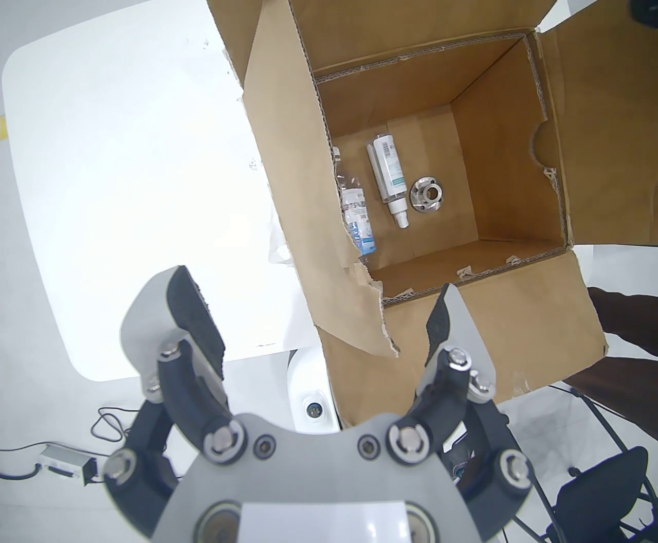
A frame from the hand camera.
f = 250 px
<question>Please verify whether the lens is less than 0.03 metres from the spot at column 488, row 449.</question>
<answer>No</answer>
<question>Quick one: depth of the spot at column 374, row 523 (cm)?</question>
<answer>4.3 centimetres</answer>
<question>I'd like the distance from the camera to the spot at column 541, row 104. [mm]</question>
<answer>236 millimetres</answer>
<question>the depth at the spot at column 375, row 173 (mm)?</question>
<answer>375 millimetres</answer>
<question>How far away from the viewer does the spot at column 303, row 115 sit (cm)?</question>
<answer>14.8 centimetres</answer>
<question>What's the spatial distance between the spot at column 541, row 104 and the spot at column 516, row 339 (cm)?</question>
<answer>24.7 centimetres</answer>
